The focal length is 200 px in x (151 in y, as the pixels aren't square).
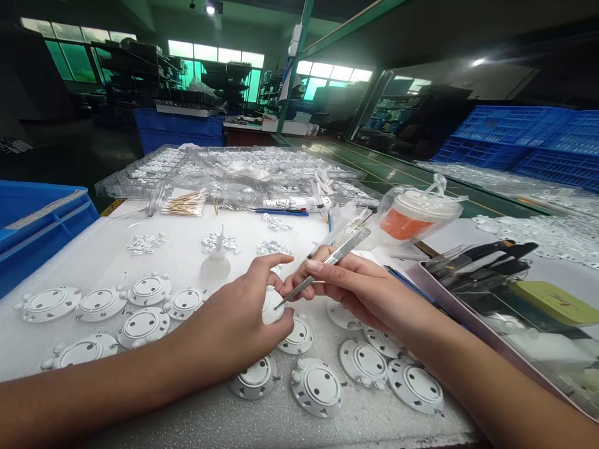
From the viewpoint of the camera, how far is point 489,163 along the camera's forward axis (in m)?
1.55

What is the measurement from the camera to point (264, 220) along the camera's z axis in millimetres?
376

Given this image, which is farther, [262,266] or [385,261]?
[385,261]

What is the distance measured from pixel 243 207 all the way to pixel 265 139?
5.362ft

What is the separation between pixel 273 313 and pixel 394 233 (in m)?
0.29

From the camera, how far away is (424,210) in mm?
329

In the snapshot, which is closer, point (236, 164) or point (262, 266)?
point (262, 266)

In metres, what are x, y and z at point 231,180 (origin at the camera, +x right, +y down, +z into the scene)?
(-0.147, -0.128, 0.403)

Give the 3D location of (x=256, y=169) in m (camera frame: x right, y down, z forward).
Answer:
(-0.095, -0.158, 0.411)

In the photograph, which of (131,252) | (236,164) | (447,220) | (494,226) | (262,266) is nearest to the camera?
(262,266)

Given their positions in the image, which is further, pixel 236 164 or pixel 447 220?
pixel 236 164

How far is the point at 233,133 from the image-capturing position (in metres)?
1.58

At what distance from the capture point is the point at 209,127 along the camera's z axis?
1.38 meters

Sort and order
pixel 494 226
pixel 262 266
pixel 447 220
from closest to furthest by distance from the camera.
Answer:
pixel 262 266 → pixel 447 220 → pixel 494 226

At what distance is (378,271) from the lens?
0.615 feet

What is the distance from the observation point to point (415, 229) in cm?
36.8

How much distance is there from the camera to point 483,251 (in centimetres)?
32.2

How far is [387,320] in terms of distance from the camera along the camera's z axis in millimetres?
172

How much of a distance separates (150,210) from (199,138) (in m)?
1.47

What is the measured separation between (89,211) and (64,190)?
0.201 feet

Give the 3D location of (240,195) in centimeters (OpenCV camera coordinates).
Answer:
(-12.0, -7.7, 38.2)

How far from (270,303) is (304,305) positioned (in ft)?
0.29

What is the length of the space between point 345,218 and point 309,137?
1703mm
